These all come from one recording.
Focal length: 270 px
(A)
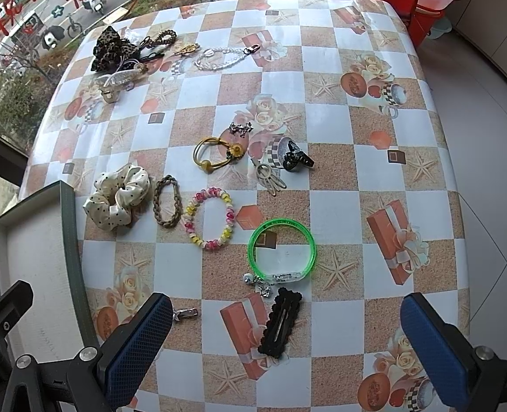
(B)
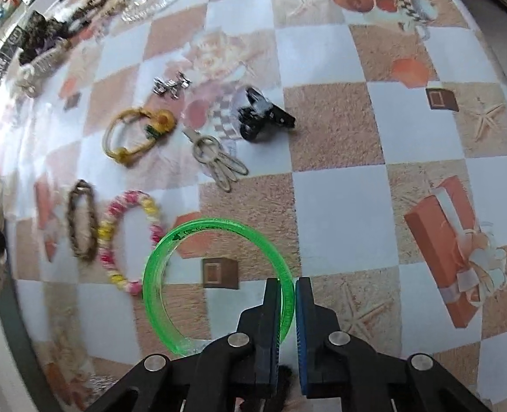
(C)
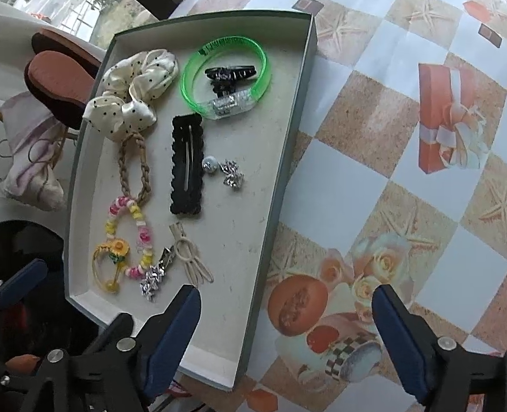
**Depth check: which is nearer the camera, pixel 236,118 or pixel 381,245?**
Measured from the camera, the closer of pixel 236,118 and pixel 381,245 is pixel 381,245.

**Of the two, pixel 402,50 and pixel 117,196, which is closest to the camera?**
Comparing pixel 402,50 and pixel 117,196, the smaller distance from the camera belongs to pixel 402,50.

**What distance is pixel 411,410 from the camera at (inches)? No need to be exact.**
The depth of pixel 411,410 is 6 inches.

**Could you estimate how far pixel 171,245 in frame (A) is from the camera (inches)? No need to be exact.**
From where the picture was taken, pixel 171,245 in frame (A) is about 13 inches away.

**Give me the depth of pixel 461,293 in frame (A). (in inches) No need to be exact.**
The camera is separated from pixel 461,293 in frame (A) by 10 inches.

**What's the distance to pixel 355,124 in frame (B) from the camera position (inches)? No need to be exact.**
Pixel 355,124 in frame (B) is at a depth of 7 inches.

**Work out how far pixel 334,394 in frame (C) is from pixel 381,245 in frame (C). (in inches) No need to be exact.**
The distance separating pixel 334,394 in frame (C) and pixel 381,245 in frame (C) is roughly 5 inches.

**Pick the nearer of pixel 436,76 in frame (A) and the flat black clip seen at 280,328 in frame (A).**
Of pixel 436,76 in frame (A) and the flat black clip seen at 280,328 in frame (A), the shallower in depth is the flat black clip seen at 280,328 in frame (A).

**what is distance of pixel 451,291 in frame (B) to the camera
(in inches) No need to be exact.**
In camera coordinates, pixel 451,291 in frame (B) has a depth of 5 inches.

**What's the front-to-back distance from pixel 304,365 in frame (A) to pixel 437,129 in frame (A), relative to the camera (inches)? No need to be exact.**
Subtracting the depth of pixel 304,365 in frame (A) from that of pixel 437,129 in frame (A) gives 2 inches.

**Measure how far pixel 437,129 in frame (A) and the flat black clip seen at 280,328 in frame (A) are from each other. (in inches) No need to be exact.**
distance from pixel 437,129 in frame (A) to the flat black clip seen at 280,328 in frame (A) is roughly 14 inches

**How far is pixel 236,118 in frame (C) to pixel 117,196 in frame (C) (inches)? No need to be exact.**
Between pixel 236,118 in frame (C) and pixel 117,196 in frame (C), the distance is 6 inches.

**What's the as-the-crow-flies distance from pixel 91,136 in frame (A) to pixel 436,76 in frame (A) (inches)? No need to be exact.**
The segment joining pixel 91,136 in frame (A) and pixel 436,76 in frame (A) has a length of 57 inches.

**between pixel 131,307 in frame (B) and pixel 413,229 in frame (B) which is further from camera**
When pixel 131,307 in frame (B) and pixel 413,229 in frame (B) are compared by camera distance, the farther is pixel 131,307 in frame (B).

